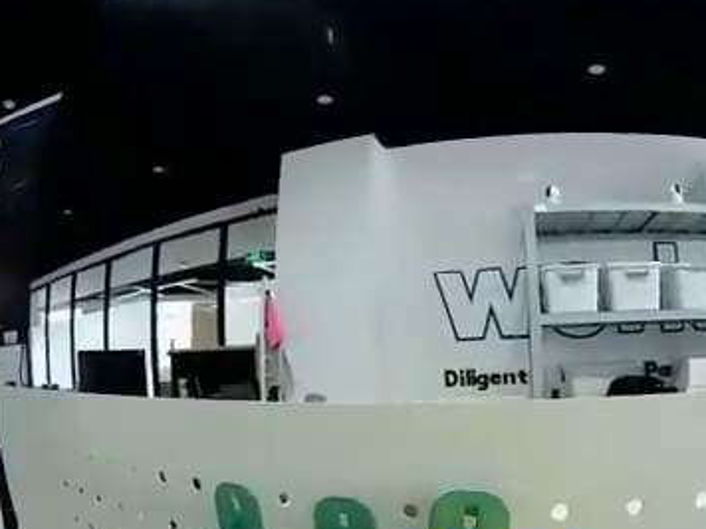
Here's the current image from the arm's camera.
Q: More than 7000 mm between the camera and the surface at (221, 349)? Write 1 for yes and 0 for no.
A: 0
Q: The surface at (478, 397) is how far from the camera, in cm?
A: 240.4
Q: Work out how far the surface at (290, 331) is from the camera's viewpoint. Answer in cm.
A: 274.4
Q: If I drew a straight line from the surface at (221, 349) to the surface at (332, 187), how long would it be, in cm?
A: 150.7
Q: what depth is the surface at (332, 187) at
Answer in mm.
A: 2870
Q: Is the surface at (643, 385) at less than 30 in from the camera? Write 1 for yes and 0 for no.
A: 0
